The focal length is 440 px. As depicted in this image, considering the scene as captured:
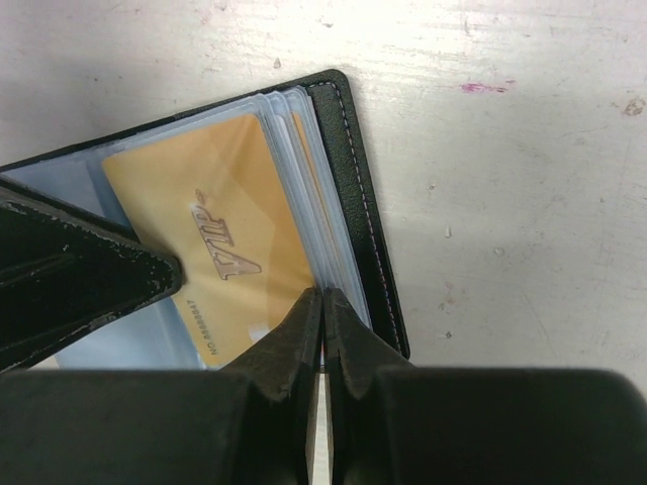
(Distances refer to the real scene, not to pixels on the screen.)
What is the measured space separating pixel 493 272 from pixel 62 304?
134 millimetres

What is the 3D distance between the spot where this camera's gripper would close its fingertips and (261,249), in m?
0.03

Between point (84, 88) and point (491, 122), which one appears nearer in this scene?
point (491, 122)

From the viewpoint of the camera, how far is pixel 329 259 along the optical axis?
5.82 inches

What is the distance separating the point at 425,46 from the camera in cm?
12.9

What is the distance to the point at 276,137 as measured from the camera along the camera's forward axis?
13.7 centimetres

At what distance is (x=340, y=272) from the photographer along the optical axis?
0.490 ft

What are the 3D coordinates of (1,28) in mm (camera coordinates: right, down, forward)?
(-120, -80, 163)

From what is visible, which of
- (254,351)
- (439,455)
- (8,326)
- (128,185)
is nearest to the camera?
(439,455)

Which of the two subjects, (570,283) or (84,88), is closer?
(570,283)

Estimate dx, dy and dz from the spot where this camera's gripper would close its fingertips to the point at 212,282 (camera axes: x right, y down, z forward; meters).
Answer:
(-0.039, -0.004, 0.009)

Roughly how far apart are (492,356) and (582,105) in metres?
0.09

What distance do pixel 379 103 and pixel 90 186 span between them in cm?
10.9

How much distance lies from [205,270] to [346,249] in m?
0.05

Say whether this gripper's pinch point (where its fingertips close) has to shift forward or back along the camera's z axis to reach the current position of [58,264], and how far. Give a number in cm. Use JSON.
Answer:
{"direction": "back", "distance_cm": 2.1}

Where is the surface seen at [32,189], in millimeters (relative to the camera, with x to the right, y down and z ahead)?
(-84, -15, 127)

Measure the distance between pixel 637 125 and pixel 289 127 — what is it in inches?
3.94

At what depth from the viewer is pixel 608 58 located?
0.12 metres

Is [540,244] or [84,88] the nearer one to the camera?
[540,244]

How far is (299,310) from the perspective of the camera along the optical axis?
11.6 centimetres

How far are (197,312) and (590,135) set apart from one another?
142 millimetres

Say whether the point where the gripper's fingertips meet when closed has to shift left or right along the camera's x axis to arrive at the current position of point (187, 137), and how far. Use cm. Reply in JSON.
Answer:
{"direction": "left", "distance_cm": 4.3}

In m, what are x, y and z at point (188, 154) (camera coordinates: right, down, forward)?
(-0.044, -0.029, 0.144)

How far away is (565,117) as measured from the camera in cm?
12.5

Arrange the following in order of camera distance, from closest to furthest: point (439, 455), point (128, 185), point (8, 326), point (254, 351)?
1. point (439, 455)
2. point (254, 351)
3. point (8, 326)
4. point (128, 185)

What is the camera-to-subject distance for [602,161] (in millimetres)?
126

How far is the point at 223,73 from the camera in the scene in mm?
147
